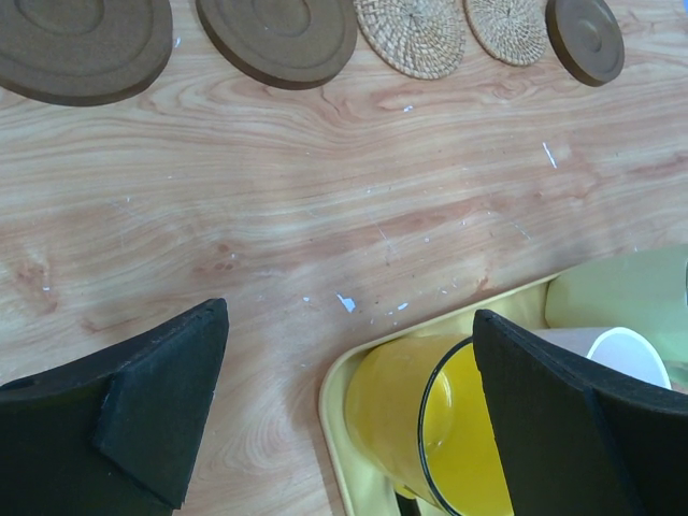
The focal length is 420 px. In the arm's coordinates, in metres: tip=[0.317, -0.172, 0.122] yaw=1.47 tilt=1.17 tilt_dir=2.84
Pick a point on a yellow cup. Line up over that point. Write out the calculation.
Yellow cup: at (416, 414)
Where the gripper would land: (270, 334)
Gap right in the image ≈ 0.045 m
Gap up in the image ≈ -0.038 m
Image right, in the arm's axes = (cos(yaw), sin(yaw)) = (cos(1.47), sin(1.47)) = (0.101, 0.995)
Image up, in the arm's axes = (-sin(yaw), cos(yaw)) = (-0.995, 0.101)
Move = gap right · image right + gap up · image up = 0.045 · (0.101, 0.995) + (-0.038) · (-0.995, 0.101) = (0.042, 0.041) m
New position = tip + move = (0.317, -0.172) + (0.042, 0.041) = (0.359, -0.131) m
Length of the move = √(0.042² + 0.041²) = 0.059 m
Lined up to begin with (within 0.02 m)? 0.059 ≥ 0.02, so no
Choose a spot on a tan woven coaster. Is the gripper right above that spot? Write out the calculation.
Tan woven coaster: at (416, 34)
Where the gripper would land: (270, 334)
Gap right in the image ≈ 0.096 m
Gap up in the image ≈ 0.239 m
Image right, in the arm's axes = (cos(yaw), sin(yaw)) = (cos(1.47), sin(1.47)) = (0.101, 0.995)
Image up, in the arm's axes = (-sin(yaw), cos(yaw)) = (-0.995, 0.101)
Move = gap right · image right + gap up · image up = 0.096 · (0.101, 0.995) + 0.239 · (-0.995, 0.101) = (-0.228, 0.120) m
New position = tip + move = (0.317, -0.172) + (-0.228, 0.120) = (0.089, -0.052) m
Length of the move = √((-0.228)² + 0.120²) = 0.258 m
Lined up (within 0.02 m)? 0.258 ≥ 0.02, so no
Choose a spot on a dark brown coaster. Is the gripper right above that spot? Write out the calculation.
Dark brown coaster: at (290, 43)
Where the gripper would land: (270, 334)
Gap right in the image ≈ -0.005 m, after correcting for the viewing angle (in raw pixels, the point is right of the landing spot)
Gap up in the image ≈ 0.188 m
Image right, in the arm's axes = (cos(yaw), sin(yaw)) = (cos(1.47), sin(1.47)) = (0.101, 0.995)
Image up, in the arm's axes = (-sin(yaw), cos(yaw)) = (-0.995, 0.101)
Move = gap right · image right + gap up · image up = -0.005 · (0.101, 0.995) + 0.188 · (-0.995, 0.101) = (-0.188, 0.014) m
New position = tip + move = (0.317, -0.172) + (-0.188, 0.014) = (0.129, -0.158) m
Length of the move = √((-0.188)² + 0.014²) = 0.189 m
Lined up (within 0.02 m)? 0.189 ≥ 0.02, so no
